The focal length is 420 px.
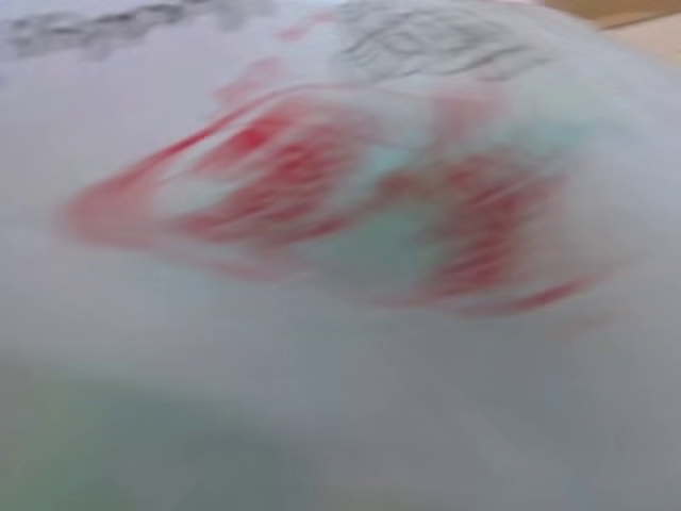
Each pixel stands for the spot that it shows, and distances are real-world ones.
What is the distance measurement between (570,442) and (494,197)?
8.1cm

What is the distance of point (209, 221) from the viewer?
0.145 m

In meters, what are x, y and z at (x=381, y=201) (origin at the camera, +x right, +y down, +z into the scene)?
(0.016, -0.018, 0.144)

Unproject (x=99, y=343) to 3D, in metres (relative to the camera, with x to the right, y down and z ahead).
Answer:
(-0.076, 0.028, 0.134)

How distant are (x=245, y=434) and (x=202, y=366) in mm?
21

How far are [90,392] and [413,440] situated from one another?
9.5 cm

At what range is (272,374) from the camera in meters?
0.112

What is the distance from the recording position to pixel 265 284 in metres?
0.141

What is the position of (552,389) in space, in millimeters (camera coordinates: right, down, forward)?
(68, 42, 130)

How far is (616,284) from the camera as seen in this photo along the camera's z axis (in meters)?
0.136

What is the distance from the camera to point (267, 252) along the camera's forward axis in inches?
5.64

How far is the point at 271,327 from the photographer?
0.137m

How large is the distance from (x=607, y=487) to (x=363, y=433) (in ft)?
0.270

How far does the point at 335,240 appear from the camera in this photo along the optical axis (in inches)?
5.61

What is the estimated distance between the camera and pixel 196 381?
0.110m

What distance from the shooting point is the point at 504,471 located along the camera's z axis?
114mm

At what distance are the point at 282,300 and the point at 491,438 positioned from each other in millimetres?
74

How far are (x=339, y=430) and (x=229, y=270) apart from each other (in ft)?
0.212
